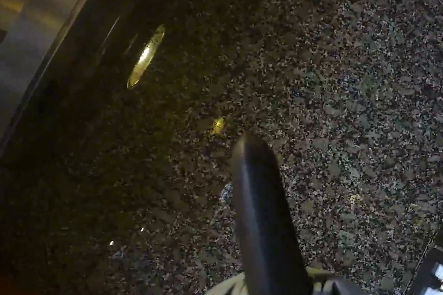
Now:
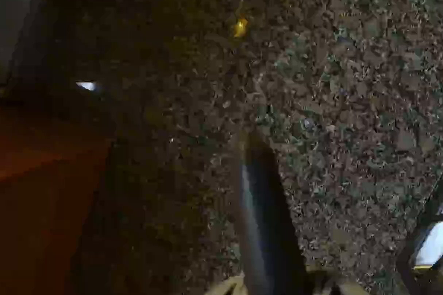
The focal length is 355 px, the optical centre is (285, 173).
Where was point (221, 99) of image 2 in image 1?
[162, 271]
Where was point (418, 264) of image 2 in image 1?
out of view
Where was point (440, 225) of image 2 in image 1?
out of view
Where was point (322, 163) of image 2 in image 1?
out of view
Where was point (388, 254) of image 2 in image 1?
out of view
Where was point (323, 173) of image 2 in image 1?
out of view
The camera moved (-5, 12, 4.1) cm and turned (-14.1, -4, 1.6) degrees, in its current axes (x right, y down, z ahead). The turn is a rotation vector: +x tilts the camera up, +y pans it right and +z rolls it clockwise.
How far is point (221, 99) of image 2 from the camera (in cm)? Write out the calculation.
Same point in image 1: (162, 271)
Lens distortion: small
Corrected for the turn = (162, 271) rotated by (14.1, 4, -1.6) degrees = (195, 183)
Disparity in y = 183 - 99 = 84 px
Pixels from centre = 183 - 173 = 10 px
Depth = (focal length * move down - pixels from centre * move ahead) / disparity = (355 * 12 - 10 * 4.1) / 84 = (4260 - 41) / 84 = 4219 / 84 = 50.2 cm
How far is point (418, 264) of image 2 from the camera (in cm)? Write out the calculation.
Same point in image 1: out of view, so can't triangulate
Estimated depth: about 43.2 cm
